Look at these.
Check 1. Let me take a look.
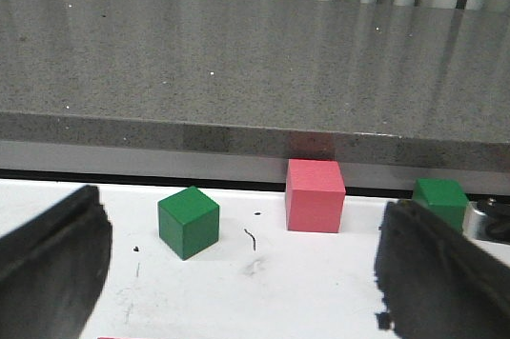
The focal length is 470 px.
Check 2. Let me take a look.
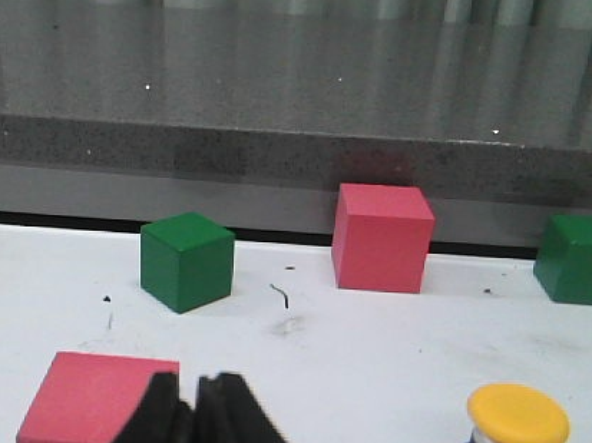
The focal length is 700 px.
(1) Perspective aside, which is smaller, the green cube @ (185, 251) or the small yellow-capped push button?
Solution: the small yellow-capped push button
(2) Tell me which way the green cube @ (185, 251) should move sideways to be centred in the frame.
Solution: right
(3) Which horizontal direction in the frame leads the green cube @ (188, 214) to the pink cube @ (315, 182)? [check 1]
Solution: right
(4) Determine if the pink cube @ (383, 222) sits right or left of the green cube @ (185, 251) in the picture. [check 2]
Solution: right
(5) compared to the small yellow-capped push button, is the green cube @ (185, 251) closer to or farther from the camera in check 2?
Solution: farther
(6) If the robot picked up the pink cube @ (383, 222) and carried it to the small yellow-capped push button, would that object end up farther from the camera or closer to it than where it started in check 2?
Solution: closer
